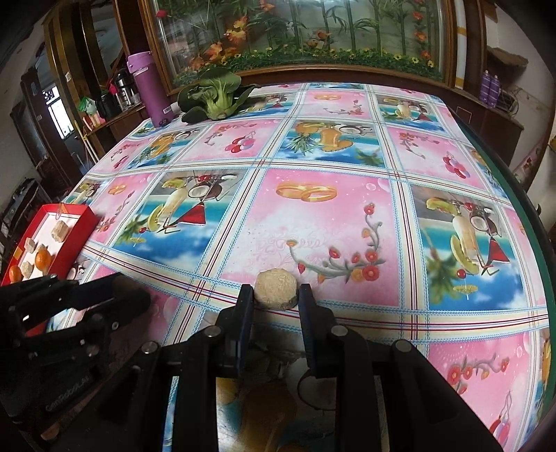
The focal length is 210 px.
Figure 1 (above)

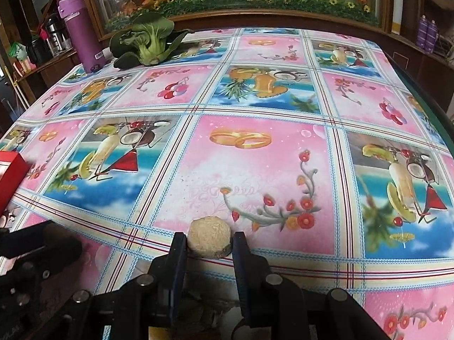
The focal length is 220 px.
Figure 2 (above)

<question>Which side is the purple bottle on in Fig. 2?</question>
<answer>left</answer>
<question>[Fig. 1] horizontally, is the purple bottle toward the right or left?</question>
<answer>left</answer>
